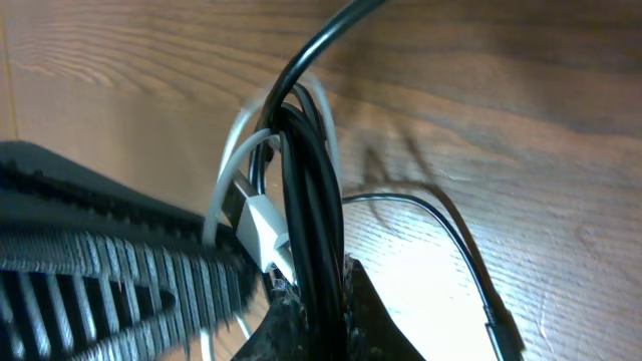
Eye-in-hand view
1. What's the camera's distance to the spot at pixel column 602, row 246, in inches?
5.7 in
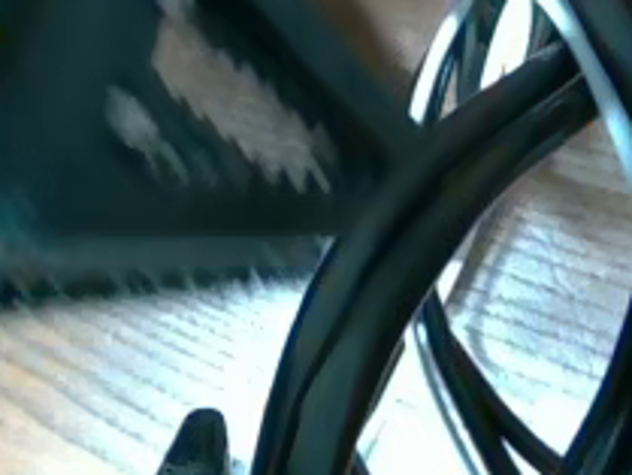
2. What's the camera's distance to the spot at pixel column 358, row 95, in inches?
6.2 in
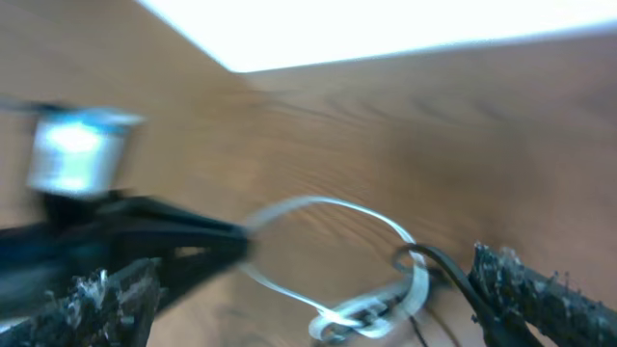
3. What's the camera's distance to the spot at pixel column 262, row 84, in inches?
35.5 in
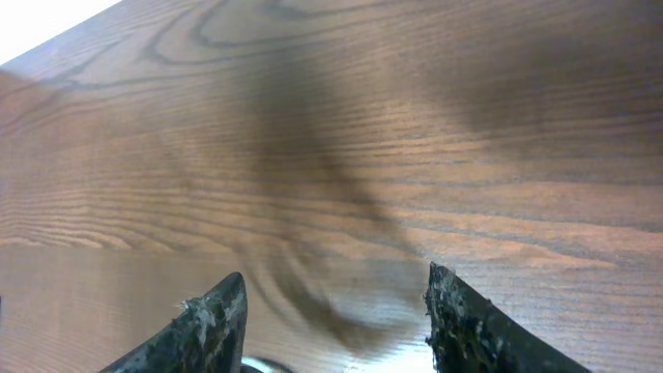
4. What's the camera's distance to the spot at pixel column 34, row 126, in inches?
22.0 in
